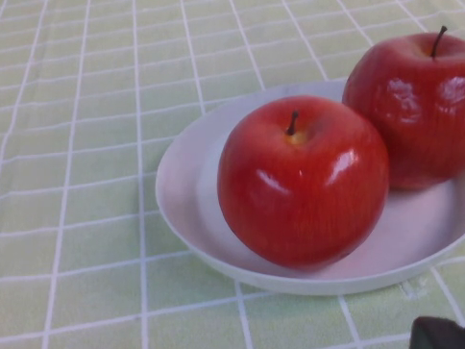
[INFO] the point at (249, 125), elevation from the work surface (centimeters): 7.4
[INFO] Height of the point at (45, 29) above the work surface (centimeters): 0.0
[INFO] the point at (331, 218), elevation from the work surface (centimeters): 5.1
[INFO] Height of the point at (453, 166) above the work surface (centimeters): 3.0
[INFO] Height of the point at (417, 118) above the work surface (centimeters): 5.9
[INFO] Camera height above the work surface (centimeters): 21.6
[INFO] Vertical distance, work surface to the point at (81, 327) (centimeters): 0.0
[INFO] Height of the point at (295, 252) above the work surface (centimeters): 3.4
